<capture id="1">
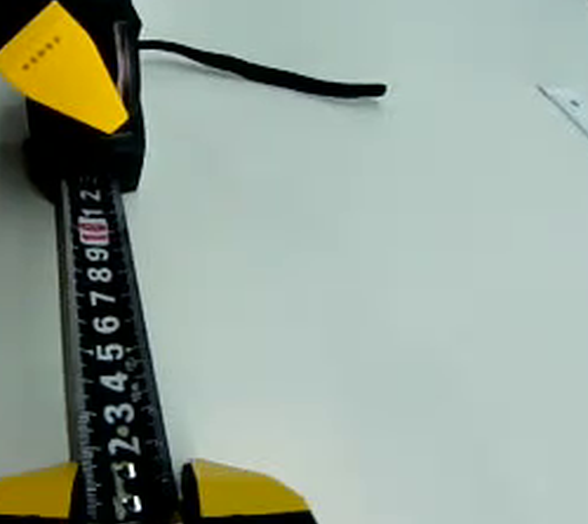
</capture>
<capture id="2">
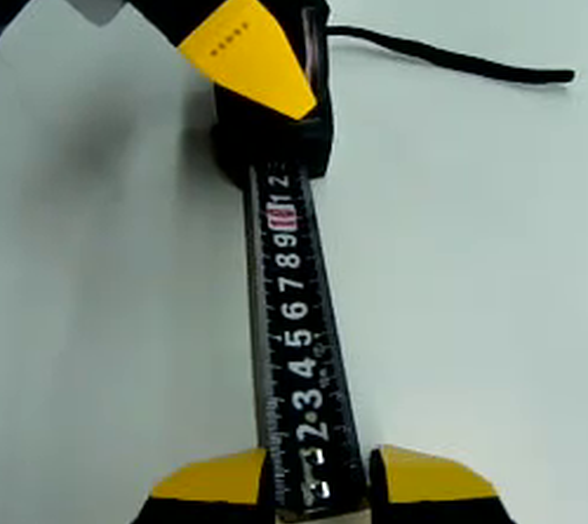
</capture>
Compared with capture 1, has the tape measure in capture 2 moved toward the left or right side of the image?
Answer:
right
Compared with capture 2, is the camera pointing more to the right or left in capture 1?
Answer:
right
